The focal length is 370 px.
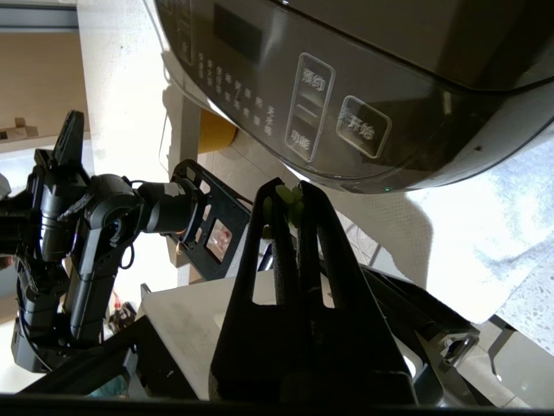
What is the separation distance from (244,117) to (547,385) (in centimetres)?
106.0

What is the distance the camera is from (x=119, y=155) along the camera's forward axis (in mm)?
997

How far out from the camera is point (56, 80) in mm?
2291

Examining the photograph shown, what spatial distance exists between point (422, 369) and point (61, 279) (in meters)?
0.489

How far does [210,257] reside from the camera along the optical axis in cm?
60.9

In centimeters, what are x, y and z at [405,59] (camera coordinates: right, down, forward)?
(3.8, -4.5, 11.5)

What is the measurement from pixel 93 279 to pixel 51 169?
0.186 m

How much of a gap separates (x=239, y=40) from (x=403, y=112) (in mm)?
91

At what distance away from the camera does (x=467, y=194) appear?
307mm

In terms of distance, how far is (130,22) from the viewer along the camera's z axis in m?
0.708

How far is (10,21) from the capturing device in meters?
0.905

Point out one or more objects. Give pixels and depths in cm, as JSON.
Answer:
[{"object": "touch panel", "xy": [313, 110], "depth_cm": 15.3}]

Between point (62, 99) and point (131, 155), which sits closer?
point (131, 155)

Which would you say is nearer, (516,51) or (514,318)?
(516,51)

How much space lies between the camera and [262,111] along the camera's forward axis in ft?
0.589

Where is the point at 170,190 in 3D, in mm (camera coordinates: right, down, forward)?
(-171, -28, 585)

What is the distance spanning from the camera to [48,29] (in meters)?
0.961

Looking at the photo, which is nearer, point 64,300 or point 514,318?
point 514,318
